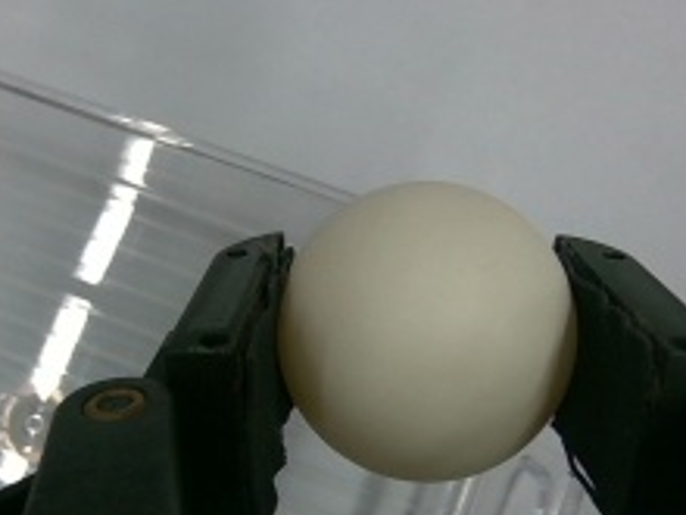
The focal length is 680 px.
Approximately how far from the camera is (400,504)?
0.654ft

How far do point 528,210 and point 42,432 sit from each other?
0.528ft

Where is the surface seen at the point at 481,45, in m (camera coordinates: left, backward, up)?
(-0.044, -0.213, 0.067)

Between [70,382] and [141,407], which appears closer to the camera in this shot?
[141,407]

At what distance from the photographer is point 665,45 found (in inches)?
8.41

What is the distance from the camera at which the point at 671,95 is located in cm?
21.2

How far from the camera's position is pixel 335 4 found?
0.703 ft

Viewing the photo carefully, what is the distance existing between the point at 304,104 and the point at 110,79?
0.198 ft

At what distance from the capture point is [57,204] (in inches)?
8.16

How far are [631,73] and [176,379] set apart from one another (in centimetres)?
19.2

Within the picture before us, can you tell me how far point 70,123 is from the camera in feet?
0.688

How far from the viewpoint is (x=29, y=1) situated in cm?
21.4

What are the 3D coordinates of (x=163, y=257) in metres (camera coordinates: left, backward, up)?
(0.054, -0.206, 0.000)

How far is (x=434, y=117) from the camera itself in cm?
21.1

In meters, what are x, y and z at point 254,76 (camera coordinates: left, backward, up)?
(0.027, -0.212, 0.056)

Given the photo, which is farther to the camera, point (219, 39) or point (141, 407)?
point (219, 39)

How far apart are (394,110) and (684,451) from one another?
159 millimetres

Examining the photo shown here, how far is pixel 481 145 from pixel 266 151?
67mm

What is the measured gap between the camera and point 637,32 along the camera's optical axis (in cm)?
21.4

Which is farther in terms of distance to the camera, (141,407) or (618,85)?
(618,85)

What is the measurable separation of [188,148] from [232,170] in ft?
0.049
